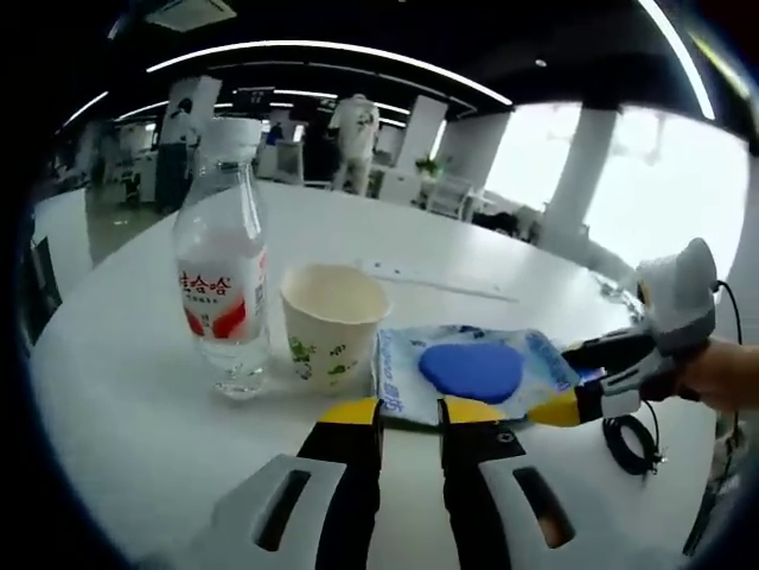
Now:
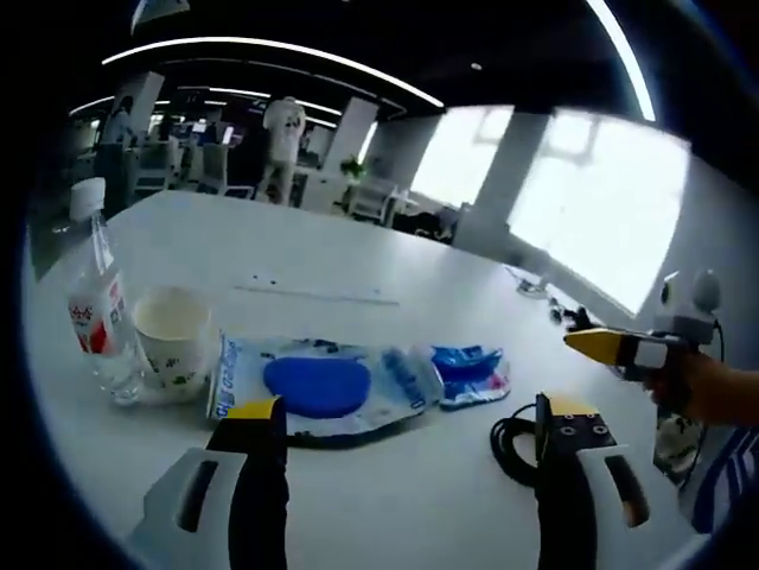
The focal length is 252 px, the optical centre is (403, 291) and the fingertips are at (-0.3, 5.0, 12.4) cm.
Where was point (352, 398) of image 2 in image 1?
[509, 382]
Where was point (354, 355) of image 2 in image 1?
[499, 339]
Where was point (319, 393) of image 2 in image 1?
[479, 378]
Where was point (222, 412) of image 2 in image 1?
[389, 406]
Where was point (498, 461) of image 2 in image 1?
[611, 450]
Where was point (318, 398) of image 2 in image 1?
[478, 383]
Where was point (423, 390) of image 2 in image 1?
[567, 372]
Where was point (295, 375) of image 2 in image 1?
[454, 362]
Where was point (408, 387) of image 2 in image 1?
[554, 369]
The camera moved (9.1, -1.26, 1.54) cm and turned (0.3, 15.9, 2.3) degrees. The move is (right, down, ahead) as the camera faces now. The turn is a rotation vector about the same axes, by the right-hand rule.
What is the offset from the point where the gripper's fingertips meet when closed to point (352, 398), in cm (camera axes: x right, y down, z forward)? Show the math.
Same point in image 1: (509, 382)
Lens distortion: too large to triangulate
Depth ~ 22.3 cm
Right of the camera ~ -4.9 cm
Down from the camera ~ 10.2 cm
From the fingertips = (right, down, depth) - fingertips = (-4.9, 10.2, 22.3) - (-0.3, 5.0, 12.4) = (-4.6, 5.2, 9.9) cm
Is that point where the fingertips would close? no
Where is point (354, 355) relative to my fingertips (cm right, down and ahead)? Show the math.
Same point in image 1: (499, 339)
Lens distortion: too large to triangulate
Depth ~ 28.6 cm
Right of the camera ~ -5.9 cm
Down from the camera ~ 7.5 cm
From the fingertips = (right, down, depth) - fingertips = (-5.9, 7.5, 28.6) - (-0.3, 5.0, 12.4) = (-5.6, 2.5, 16.2) cm
Is that point where the fingertips would close? no
